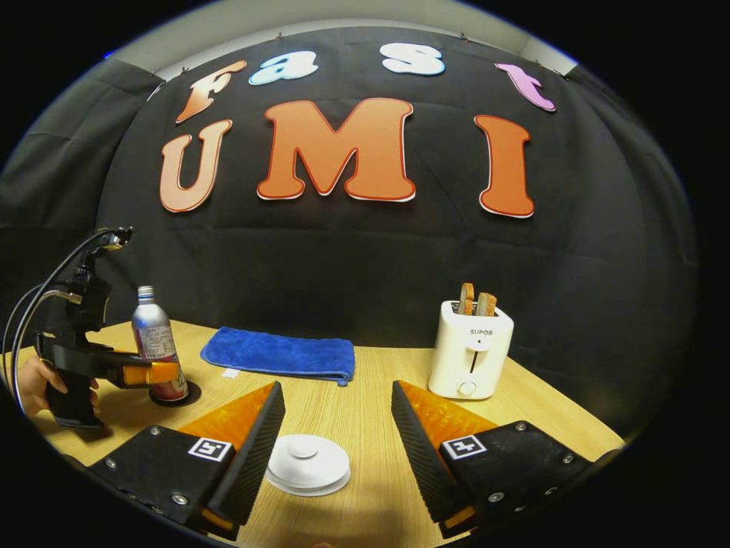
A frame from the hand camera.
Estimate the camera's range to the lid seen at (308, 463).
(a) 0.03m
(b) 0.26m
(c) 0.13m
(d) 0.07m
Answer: (c)
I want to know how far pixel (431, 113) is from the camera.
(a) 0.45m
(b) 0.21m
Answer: (a)
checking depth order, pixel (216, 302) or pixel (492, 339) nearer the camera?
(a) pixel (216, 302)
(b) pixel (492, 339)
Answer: (b)
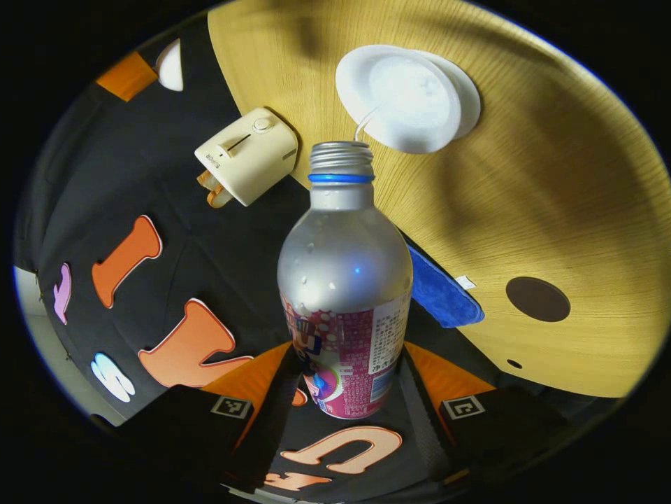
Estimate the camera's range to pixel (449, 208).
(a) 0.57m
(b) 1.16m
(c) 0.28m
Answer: (c)
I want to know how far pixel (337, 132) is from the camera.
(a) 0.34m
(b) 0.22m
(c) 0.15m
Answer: (a)
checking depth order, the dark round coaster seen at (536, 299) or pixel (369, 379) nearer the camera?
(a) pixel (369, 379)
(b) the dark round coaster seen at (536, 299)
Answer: (a)
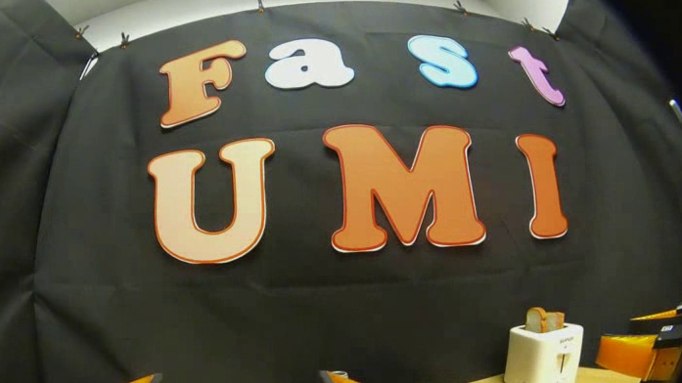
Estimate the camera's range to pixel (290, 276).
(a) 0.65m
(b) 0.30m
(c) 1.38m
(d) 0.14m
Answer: (a)
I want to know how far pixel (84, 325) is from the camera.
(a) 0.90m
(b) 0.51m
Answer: (b)
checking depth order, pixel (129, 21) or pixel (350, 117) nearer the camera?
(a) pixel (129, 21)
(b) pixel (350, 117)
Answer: (b)
